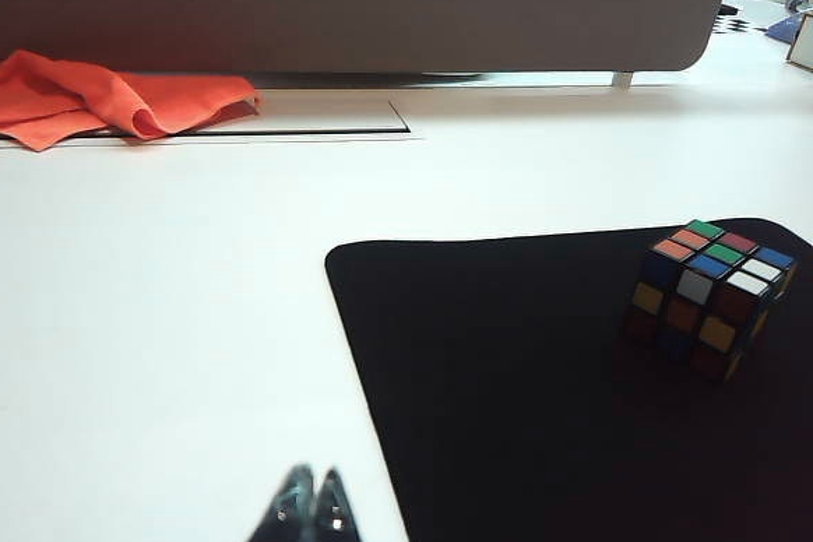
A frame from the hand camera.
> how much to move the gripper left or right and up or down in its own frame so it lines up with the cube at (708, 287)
Right 175 millimeters, down 99 millimeters.
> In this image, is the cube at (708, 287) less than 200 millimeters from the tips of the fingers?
Nope.
